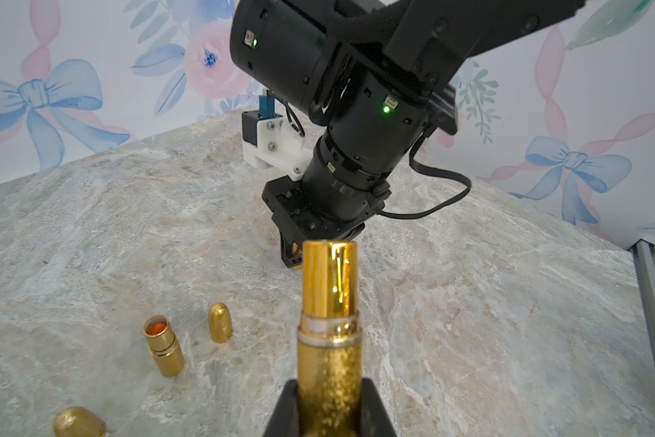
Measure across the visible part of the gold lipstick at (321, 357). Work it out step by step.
Actual size ≈ 1.6 cm
Edges: (298, 357), (360, 357)
Apparent size = 360 - 298 = 62 px
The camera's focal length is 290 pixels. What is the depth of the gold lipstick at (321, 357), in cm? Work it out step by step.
Distance = focal length * actual size / apparent size = 290 * 1.6 / 62 = 7.5 cm
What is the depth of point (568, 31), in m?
0.427
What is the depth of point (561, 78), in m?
0.455
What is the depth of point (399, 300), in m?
0.325
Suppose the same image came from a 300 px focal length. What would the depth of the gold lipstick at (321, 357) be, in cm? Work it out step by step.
Distance = focal length * actual size / apparent size = 300 * 1.6 / 62 = 7.7 cm
